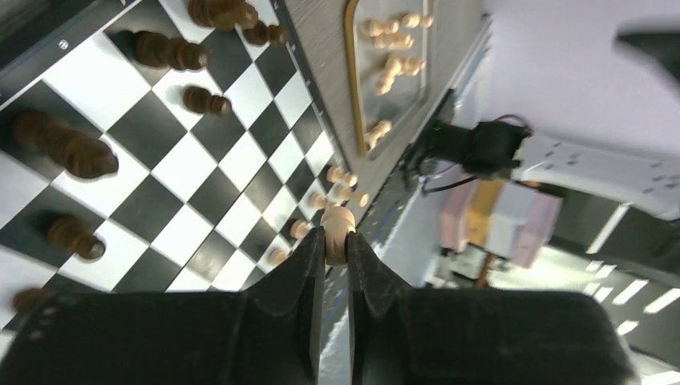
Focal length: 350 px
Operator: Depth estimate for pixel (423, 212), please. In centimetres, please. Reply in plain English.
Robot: Seen from the camera, pixel (423, 212) lies at a depth of 71.7 centimetres.
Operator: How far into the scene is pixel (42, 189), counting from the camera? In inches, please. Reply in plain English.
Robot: The camera is separated from pixel (42, 189) by 5.9 inches.
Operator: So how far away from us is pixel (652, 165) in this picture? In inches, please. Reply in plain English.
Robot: From where the picture was taken, pixel (652, 165) is about 17.0 inches away.
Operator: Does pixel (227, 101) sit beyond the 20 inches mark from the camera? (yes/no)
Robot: no
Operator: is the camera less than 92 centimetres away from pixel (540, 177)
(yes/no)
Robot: yes
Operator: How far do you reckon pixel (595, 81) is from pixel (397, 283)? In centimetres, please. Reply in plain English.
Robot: Between pixel (595, 81) and pixel (397, 283), the distance is 81.0 centimetres.
